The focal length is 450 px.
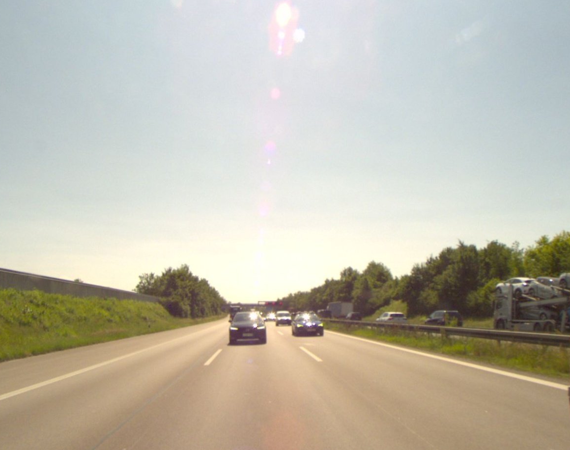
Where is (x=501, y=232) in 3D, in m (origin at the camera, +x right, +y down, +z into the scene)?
(2.59, 0.15, 5.73)

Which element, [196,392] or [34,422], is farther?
[196,392]

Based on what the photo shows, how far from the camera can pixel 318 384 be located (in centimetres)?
957

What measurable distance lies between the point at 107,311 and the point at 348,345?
34.6 m

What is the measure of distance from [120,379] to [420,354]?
407 inches

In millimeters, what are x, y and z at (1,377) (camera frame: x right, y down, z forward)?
(-8587, 4514, 12245)

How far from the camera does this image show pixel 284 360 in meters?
14.8

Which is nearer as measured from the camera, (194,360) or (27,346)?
(194,360)

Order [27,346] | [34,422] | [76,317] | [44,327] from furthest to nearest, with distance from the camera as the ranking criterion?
[76,317]
[44,327]
[27,346]
[34,422]

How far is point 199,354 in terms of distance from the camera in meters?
17.6

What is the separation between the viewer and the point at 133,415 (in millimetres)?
6943

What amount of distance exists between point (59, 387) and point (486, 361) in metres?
9.50

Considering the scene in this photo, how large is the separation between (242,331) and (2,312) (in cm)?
1663

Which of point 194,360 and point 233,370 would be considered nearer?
point 233,370

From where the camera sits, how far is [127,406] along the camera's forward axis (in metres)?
7.74

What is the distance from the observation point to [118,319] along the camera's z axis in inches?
1787

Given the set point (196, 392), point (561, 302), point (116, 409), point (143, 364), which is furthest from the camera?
point (143, 364)

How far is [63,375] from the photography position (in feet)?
40.4

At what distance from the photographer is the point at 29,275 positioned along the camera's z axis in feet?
117

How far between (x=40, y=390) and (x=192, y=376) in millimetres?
3754

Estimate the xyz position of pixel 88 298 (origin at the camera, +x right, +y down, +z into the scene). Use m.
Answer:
(-21.73, 8.05, 46.84)

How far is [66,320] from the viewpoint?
32698 mm

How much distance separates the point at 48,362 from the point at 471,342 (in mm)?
15986
